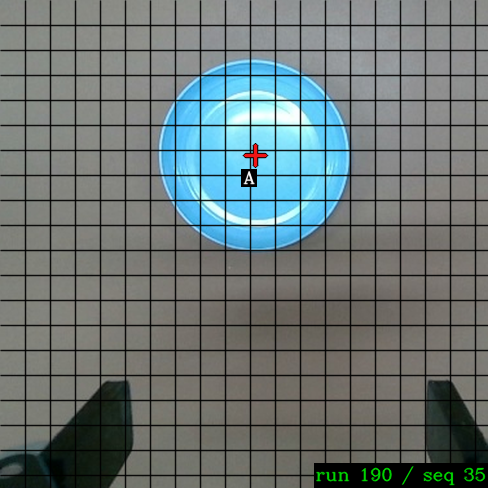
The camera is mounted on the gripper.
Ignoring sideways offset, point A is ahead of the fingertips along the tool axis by 0.384 m.
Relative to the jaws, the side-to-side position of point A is 0.051 m to the left.
